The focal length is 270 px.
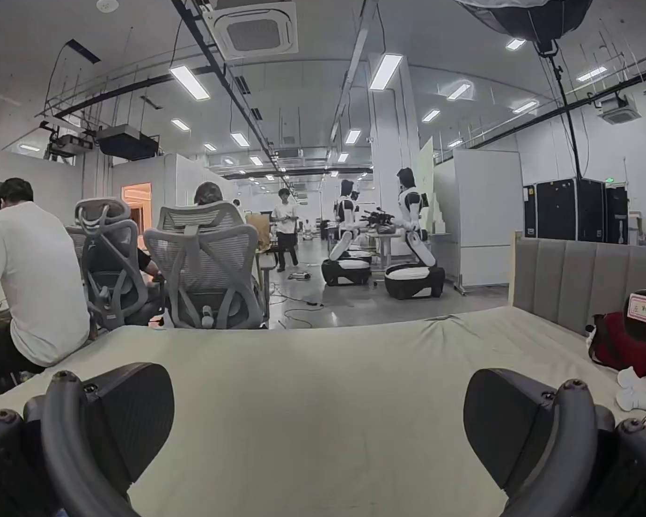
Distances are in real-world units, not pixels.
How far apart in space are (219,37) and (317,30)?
2.810 meters

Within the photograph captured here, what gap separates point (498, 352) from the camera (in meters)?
0.742

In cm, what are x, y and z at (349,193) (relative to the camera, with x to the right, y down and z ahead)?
(40.2, -96.9, 386.5)

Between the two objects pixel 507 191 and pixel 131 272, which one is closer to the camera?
pixel 131 272

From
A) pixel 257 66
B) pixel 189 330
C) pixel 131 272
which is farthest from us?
pixel 257 66

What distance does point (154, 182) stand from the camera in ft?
19.063

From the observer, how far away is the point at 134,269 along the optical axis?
1.329m

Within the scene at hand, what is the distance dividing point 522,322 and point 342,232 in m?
3.094

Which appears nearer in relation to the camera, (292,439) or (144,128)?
(292,439)

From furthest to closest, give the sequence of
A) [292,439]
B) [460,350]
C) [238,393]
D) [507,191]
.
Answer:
[507,191], [460,350], [238,393], [292,439]

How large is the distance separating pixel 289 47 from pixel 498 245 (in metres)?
3.656

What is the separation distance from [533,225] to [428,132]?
13.913ft

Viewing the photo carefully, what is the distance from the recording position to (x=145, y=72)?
3.503 meters

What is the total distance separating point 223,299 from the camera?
117.0cm

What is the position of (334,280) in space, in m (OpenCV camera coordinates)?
(0.165, 0.320, 3.810)

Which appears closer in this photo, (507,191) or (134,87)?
(507,191)

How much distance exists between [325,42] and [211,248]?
18.622 ft

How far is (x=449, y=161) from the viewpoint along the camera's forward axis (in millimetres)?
3026

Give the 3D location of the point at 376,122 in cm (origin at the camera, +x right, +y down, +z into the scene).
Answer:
(124.6, -314.1, 557.1)

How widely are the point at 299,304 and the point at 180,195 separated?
495.2 centimetres

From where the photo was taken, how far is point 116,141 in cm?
462.1

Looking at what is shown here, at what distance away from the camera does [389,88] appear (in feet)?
17.555

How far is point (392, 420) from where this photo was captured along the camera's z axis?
0.530 metres
